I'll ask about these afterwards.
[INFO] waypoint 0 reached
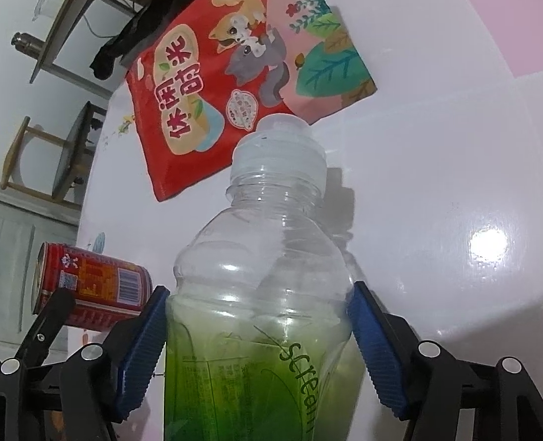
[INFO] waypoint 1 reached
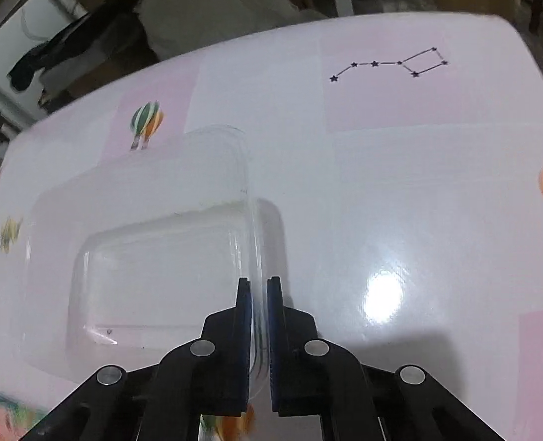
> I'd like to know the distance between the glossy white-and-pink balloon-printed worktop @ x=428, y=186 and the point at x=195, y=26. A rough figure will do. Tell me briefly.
About 0.92 metres.
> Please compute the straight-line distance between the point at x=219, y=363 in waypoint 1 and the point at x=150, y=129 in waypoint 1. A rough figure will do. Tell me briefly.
0.18 metres
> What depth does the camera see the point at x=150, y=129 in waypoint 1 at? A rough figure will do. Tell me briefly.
I'd say 0.20 metres.
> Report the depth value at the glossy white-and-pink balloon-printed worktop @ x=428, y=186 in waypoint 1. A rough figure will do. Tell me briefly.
That's 0.12 metres.
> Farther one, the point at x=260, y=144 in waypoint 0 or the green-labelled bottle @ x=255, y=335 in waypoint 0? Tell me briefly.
The point at x=260, y=144 in waypoint 0 is further away.
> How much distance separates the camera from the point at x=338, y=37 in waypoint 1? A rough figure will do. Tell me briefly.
Approximately 0.18 metres.
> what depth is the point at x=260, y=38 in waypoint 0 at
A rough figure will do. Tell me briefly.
I'd estimate 0.17 metres.
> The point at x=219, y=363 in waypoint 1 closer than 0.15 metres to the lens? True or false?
true
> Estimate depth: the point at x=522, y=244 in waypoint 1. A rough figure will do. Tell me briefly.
Close to 0.10 metres.
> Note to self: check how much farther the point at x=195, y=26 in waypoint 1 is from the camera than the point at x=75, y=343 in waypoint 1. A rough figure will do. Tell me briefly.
Around 0.62 metres, I think.
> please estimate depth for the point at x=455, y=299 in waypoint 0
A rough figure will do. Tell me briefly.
The depth is 0.10 metres.
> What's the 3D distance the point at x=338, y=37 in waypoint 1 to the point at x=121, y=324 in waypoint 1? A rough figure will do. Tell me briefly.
I get 0.23 metres.
